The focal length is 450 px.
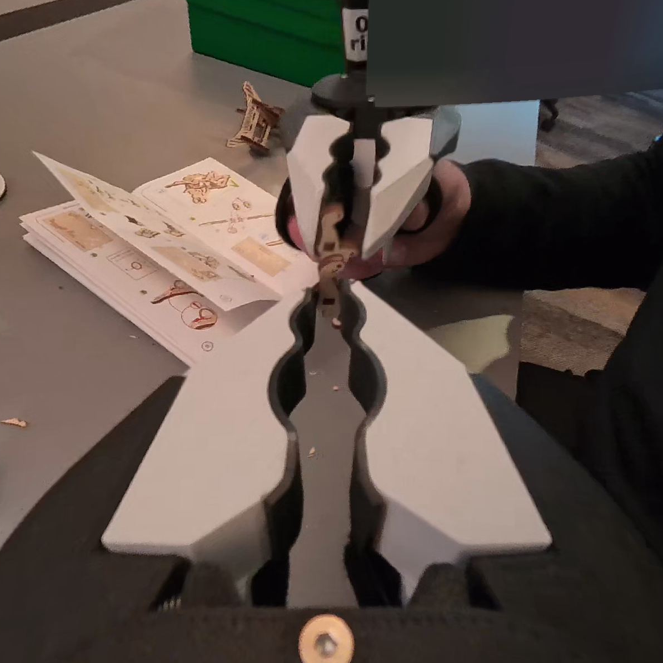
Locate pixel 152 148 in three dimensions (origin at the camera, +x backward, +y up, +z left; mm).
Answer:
(-402, 164, 161)

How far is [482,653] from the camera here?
0.159 ft

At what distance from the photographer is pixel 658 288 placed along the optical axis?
276 millimetres

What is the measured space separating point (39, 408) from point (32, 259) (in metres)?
0.115

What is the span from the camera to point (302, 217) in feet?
0.611

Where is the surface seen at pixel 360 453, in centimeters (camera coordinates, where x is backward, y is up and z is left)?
(-7.7, -2.1, -0.5)

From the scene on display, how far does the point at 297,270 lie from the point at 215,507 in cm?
28.0

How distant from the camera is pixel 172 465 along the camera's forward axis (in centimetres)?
7.4

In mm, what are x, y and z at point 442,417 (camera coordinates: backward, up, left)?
(-84, -16, -21)

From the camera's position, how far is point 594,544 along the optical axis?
0.206ft

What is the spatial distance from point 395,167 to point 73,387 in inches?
8.08

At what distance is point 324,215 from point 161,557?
13.6 centimetres

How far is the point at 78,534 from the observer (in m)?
0.064

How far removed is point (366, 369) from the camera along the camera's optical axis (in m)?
0.100

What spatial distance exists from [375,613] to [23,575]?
4.7 centimetres

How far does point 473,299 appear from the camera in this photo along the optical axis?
366mm

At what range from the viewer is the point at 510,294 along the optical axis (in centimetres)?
38.1

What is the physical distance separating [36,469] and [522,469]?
22.9 centimetres
